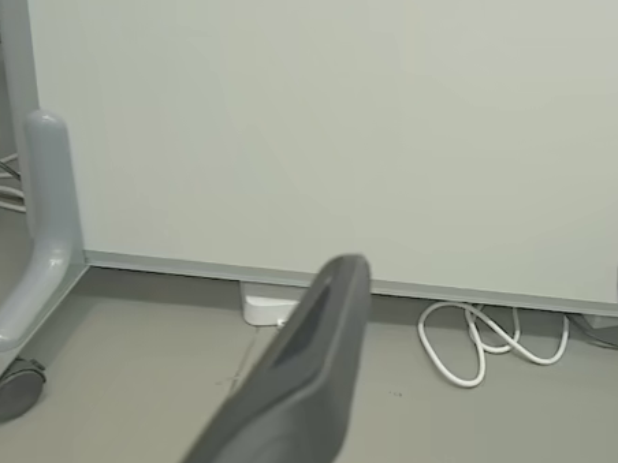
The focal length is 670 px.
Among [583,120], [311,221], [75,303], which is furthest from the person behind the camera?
[75,303]

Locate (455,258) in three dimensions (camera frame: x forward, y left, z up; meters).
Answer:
(0.792, -0.172, -0.033)

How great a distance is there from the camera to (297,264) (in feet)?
2.720

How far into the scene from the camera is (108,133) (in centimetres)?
77.9

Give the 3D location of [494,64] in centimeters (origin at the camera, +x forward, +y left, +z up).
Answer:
(66.4, -18.5, 17.2)

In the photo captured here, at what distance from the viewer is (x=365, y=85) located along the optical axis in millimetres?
701

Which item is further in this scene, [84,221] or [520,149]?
[84,221]

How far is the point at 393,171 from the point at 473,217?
0.357 ft

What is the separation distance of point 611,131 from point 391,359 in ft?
1.236

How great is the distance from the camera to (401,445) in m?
0.708

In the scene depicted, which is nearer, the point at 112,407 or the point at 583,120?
the point at 583,120

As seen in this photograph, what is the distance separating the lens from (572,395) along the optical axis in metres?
0.763

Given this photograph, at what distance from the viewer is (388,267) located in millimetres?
809

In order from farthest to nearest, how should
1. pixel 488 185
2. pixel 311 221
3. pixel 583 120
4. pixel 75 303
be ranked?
pixel 75 303 → pixel 311 221 → pixel 488 185 → pixel 583 120

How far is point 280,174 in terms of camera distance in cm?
77.0

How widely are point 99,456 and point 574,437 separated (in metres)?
0.483

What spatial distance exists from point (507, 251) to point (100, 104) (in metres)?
0.462

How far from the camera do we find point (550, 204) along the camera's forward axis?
73.4 centimetres

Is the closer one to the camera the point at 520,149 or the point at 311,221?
the point at 520,149

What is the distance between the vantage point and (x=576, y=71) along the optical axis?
0.650 meters

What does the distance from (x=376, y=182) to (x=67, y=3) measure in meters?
0.337

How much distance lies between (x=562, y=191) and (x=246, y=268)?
0.382 m

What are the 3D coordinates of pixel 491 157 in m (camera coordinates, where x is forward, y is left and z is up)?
(0.718, -0.196, 0.082)
